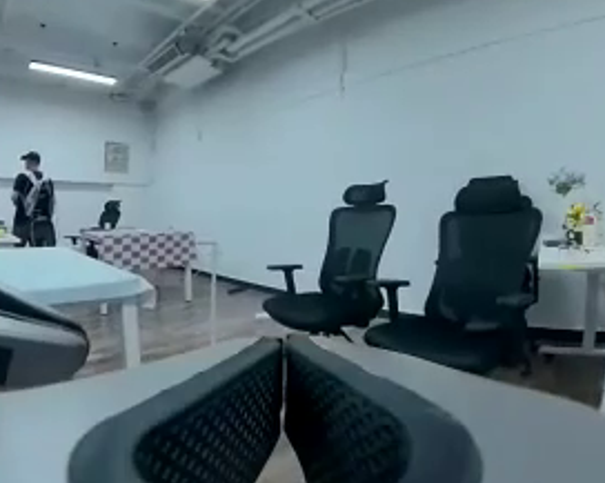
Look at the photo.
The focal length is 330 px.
Query: At what distance from the camera does the spot at (557, 257) appear, in m? Digits only.
Result: 1.03
Query: How far away does the spot at (572, 185) sit from the point where this was shot, in m? Digits only.
Result: 1.50
Query: the depth at the spot at (292, 205), in m? Digits only.
Result: 3.46
Query: What is the depth value of the spot at (561, 54), in m? Digits only.
Result: 1.74
Query: Camera-wise, the spot at (1, 250) or the spot at (145, 334), which is closer?
Result: spot at (1, 250)
Query: So how far away from us is the spot at (450, 286) in this picture, in m? Digits only.
Result: 1.56
